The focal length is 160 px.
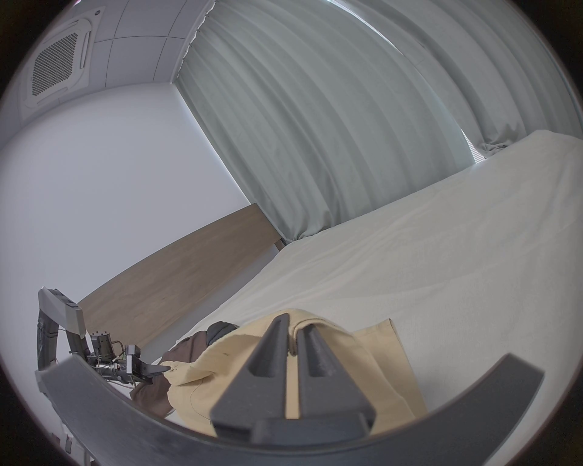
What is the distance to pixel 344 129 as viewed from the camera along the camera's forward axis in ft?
2.48

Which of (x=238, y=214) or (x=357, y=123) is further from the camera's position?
(x=238, y=214)

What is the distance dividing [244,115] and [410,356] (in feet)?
4.87

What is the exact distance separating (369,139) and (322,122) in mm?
288

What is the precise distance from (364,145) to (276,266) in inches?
34.10

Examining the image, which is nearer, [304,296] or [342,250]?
[304,296]

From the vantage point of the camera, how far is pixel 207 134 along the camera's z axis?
1267mm

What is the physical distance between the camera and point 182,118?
1202mm

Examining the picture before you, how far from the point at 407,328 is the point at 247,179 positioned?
4.502ft

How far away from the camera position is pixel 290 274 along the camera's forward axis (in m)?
0.70

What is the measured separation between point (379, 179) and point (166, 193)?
1.43 m

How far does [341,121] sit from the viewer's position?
2.431 feet

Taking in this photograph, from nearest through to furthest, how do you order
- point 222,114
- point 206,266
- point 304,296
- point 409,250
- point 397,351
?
1. point 397,351
2. point 409,250
3. point 304,296
4. point 206,266
5. point 222,114

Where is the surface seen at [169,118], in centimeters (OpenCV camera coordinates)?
(-121.1, -115.0, 111.1)

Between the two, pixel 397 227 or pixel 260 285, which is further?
pixel 260 285

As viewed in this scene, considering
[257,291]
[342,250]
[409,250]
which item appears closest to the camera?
[409,250]

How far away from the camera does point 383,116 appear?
0.62 metres

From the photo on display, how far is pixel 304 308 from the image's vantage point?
0.41 meters

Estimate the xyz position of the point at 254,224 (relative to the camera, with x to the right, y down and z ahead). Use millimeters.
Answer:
(-297, -78, 1280)

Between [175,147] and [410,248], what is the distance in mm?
1719

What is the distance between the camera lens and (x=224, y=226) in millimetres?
1116

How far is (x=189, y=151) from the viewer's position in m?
1.18

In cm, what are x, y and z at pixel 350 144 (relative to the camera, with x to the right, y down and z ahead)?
(33.8, -50.0, 78.8)
